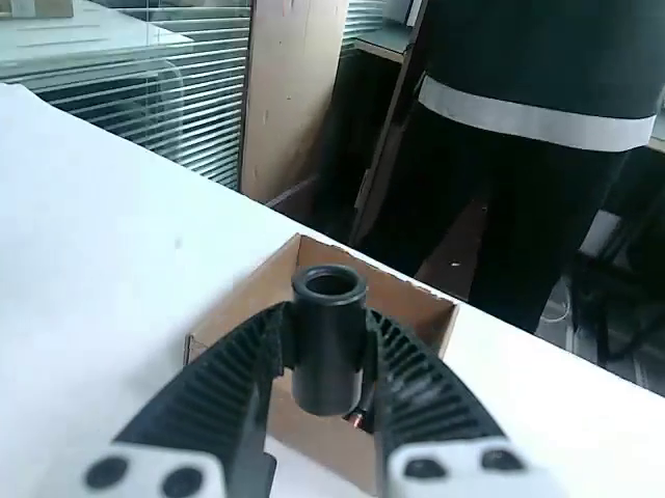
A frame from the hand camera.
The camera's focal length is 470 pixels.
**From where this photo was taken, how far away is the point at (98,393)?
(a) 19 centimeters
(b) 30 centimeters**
b

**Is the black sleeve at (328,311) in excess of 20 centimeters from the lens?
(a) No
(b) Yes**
a

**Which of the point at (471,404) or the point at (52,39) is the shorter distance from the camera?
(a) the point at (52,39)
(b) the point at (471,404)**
b

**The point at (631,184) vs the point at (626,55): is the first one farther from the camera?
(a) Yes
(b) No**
a

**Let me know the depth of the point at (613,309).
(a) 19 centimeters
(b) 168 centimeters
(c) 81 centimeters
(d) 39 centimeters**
b

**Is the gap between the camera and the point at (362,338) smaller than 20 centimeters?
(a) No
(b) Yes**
b

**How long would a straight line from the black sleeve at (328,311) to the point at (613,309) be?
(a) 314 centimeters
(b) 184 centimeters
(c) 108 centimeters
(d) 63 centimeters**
b

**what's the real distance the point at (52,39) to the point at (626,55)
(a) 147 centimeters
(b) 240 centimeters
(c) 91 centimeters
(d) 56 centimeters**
c

